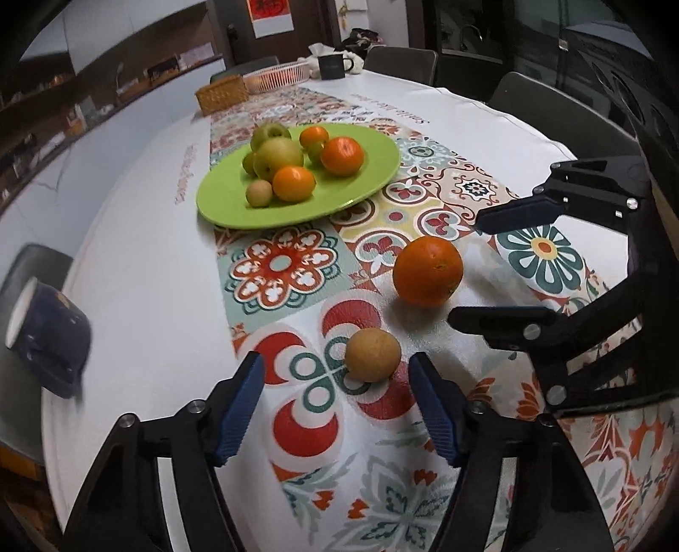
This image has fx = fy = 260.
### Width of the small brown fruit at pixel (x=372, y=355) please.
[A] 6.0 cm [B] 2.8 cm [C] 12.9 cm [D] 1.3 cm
B

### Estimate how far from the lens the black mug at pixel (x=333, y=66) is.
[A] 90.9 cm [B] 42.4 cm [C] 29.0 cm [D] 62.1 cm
D

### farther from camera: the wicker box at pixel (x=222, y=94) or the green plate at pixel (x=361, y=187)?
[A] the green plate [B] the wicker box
B

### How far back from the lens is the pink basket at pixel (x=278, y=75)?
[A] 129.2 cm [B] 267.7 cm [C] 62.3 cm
C

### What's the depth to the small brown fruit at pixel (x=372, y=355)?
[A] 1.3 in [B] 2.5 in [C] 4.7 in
C

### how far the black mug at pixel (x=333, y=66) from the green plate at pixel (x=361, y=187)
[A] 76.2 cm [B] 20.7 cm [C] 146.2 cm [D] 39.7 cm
A

